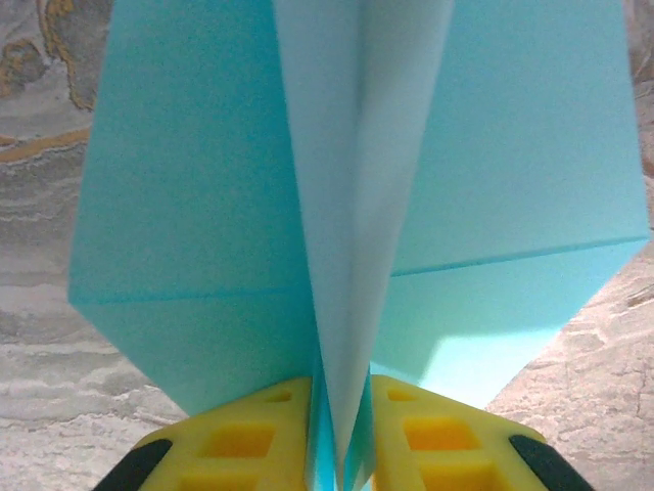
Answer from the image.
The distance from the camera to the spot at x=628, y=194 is 7.8 centimetres.
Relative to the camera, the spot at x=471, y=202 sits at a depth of 7.6 centimetres.
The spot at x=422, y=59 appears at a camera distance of 6.7 centimetres.
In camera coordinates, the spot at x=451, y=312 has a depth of 8.4 centimetres.
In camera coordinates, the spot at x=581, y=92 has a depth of 7.1 centimetres.
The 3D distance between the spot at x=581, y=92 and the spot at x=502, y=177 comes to 2.0 centimetres.
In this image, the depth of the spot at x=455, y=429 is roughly 6.9 centimetres.
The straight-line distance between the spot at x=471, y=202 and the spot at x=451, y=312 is 2.4 centimetres.
